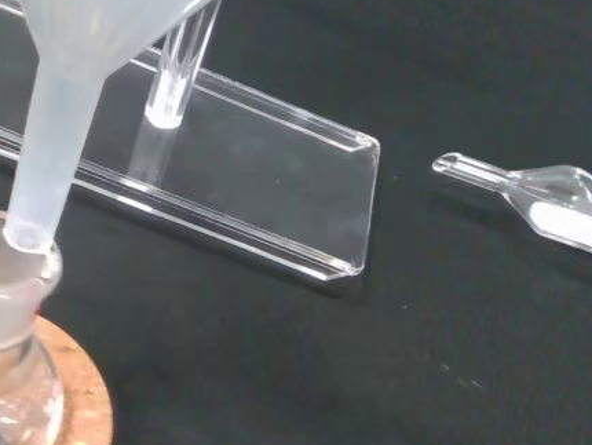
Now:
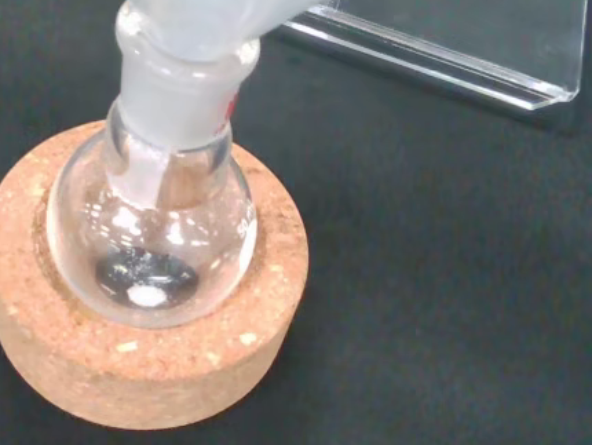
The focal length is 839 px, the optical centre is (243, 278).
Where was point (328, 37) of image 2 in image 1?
[148, 209]
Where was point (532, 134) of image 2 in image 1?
[325, 302]
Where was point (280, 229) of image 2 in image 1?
[86, 406]
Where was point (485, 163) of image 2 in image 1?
[284, 329]
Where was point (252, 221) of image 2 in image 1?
[59, 399]
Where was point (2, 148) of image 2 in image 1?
out of view
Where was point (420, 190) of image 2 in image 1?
[225, 355]
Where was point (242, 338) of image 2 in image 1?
out of view
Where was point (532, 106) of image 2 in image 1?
[325, 278]
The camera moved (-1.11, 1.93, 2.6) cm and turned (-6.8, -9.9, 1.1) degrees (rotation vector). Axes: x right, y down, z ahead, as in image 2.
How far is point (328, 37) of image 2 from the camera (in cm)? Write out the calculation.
Match in image 1: (148, 209)
Lens distortion: small
Corrected for the turn = (148, 209) rotated by (6.8, 9.9, -1.1) degrees = (291, 108)
Shift in y = 108 − 37 = 71 px
Pixels from centre = 108 − 278 = -170 px
Depth = (focal length × move down − pixels from centre × move ahead) / shift = (839 × 1.93 − (-170) × 2.6) / 71 = (1619.27 − (-442)) / 71 = 2061.27 / 71 = 29.0 cm
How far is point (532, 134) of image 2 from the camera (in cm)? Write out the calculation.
Match in image 1: (325, 302)
Lens distortion: small
Corrected for the turn = (325, 302) rotated by (6.8, 9.9, -1.1) degrees = (476, 198)
Shift in y = 198 − 134 = 64 px
Pixels from centre = 198 − 278 = -80 px
Depth = (focal length × move down − pixels from centre × move ahead) / shift = (839 × 1.93 − (-80) × 2.6) / 64 = (1619.27 − (-208)) / 64 = 1827.27 / 64 = 28.6 cm
